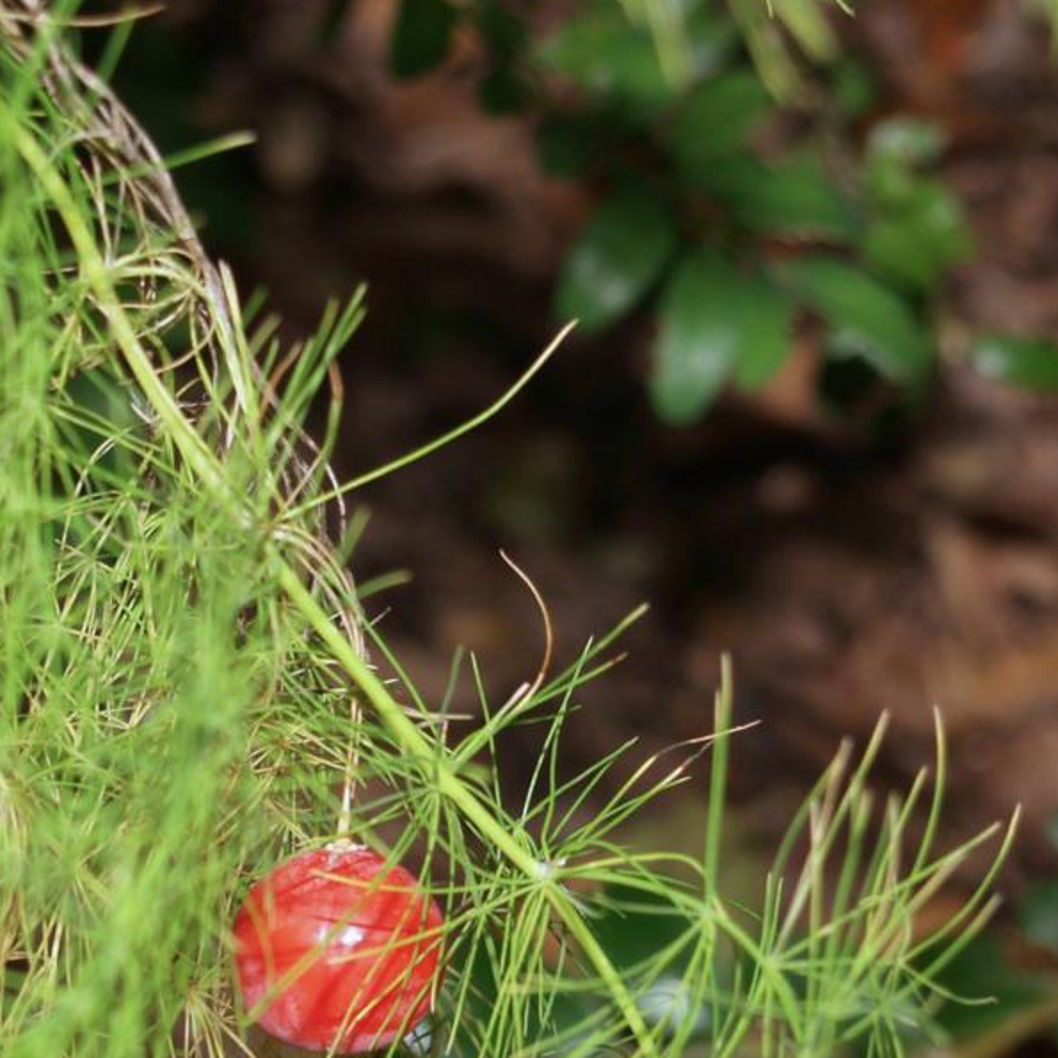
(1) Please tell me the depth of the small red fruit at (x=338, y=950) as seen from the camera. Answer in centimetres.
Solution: approximately 16.3 centimetres
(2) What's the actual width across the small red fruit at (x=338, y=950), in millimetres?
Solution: approximately 12 millimetres
